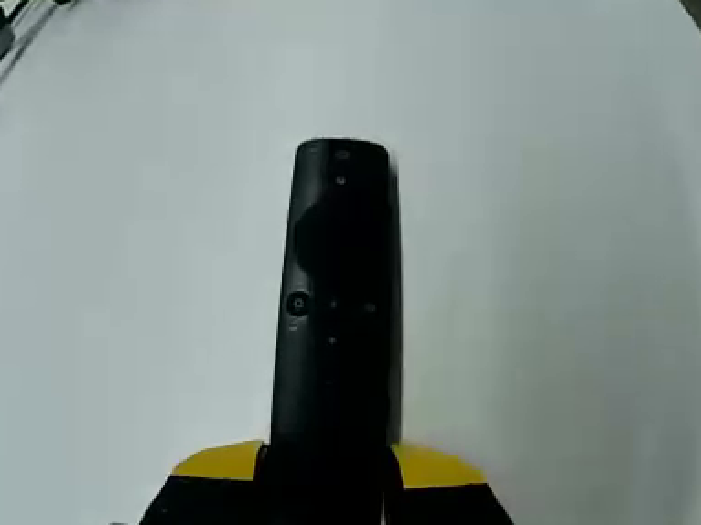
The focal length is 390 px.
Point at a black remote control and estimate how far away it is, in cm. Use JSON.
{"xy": [324, 460], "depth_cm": 10.1}
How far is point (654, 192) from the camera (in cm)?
12.9
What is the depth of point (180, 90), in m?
0.195
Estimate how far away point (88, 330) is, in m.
0.159
